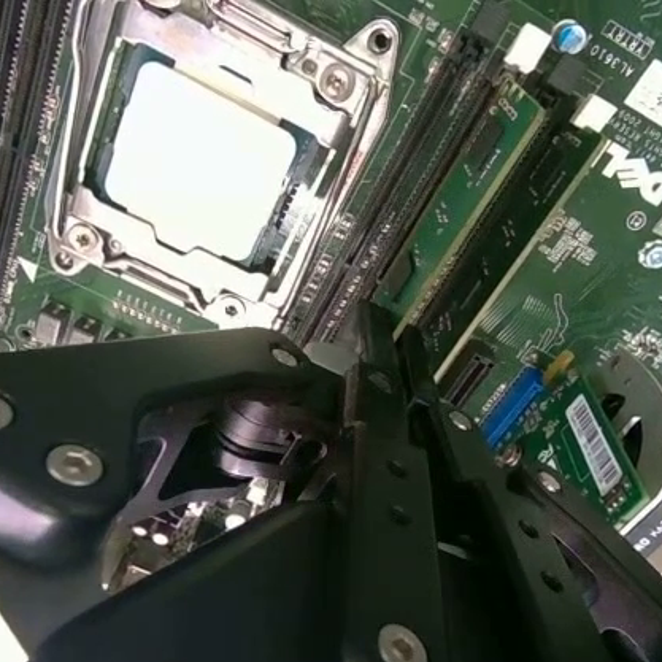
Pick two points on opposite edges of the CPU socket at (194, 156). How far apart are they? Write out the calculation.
Real span ≈ 7.8 cm
Opposite edges: (60, 138), (352, 179)
Span in the image = √((352 − 60)² + (179 − 138)²) = 295 px
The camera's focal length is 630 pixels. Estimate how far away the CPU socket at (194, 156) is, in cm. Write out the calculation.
Depth = focal length × real span / span in the image = 630 × 7.8 / 295 = 16.7 cm
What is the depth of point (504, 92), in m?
0.152
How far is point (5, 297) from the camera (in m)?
0.196
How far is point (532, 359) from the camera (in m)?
0.193
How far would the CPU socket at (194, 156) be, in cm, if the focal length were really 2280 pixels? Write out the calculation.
Depth = focal length × real span / span in the image = 2280 × 7.8 / 295 = 60.3 cm
